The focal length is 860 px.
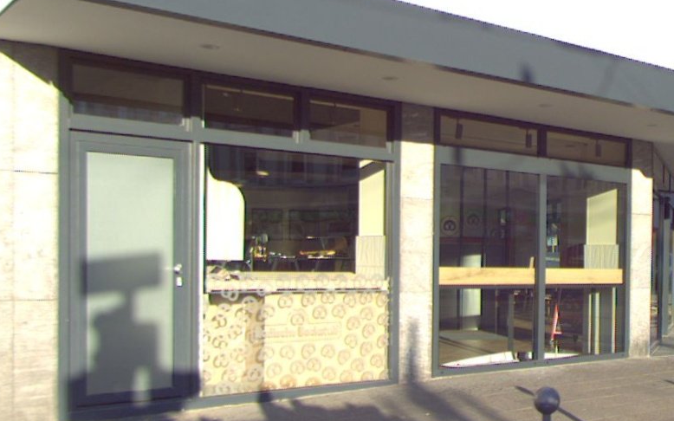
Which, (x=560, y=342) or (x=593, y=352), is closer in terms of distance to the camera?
(x=593, y=352)

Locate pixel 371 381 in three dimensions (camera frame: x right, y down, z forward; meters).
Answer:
(0.34, 1.57, 8.18)

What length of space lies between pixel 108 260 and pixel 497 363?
411 cm

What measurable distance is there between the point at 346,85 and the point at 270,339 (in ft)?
7.63

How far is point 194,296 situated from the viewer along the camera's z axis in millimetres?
7392

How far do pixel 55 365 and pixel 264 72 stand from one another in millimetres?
2796

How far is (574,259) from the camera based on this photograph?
1165 centimetres

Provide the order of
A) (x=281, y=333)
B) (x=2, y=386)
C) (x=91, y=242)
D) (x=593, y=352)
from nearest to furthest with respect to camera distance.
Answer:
(x=2, y=386) < (x=91, y=242) < (x=281, y=333) < (x=593, y=352)

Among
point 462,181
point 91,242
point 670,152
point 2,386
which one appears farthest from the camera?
point 462,181

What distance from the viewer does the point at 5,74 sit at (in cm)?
671

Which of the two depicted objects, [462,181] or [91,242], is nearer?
[91,242]

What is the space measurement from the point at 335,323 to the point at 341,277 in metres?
0.43

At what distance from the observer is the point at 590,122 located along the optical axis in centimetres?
953

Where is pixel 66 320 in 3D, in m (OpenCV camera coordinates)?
(-1.99, 0.81, 6.87)

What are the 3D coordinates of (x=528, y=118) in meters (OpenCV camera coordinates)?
(2.10, -0.98, 9.31)

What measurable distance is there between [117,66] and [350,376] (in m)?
3.32

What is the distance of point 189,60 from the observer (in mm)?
7281

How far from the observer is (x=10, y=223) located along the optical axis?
21.9 feet

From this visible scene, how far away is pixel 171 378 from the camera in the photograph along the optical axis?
7.31m

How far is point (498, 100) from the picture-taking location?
330 inches

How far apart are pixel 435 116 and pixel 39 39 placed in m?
3.65

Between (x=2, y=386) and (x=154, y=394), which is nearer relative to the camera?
(x=2, y=386)

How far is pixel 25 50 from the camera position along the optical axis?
22.4ft
